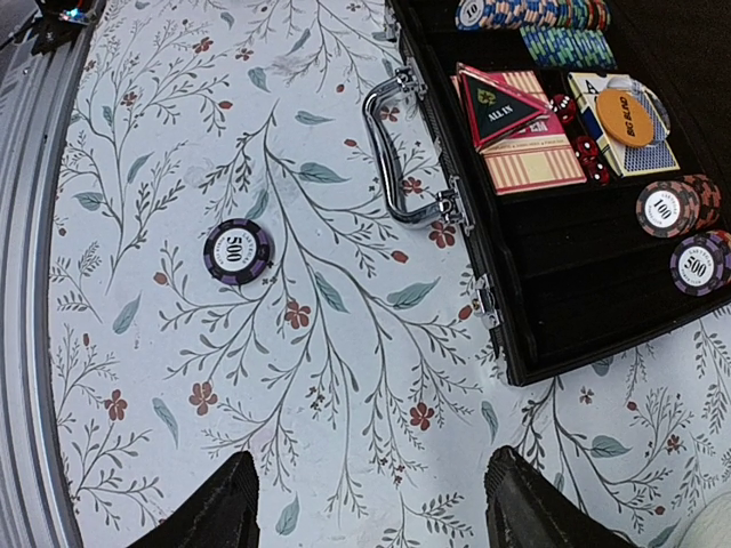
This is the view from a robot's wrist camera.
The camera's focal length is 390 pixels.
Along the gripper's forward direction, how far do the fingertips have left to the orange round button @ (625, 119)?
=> 17cm
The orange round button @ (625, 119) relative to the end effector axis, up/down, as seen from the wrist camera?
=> 9cm up
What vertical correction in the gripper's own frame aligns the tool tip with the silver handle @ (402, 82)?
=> 10cm up
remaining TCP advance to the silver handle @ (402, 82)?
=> 20cm
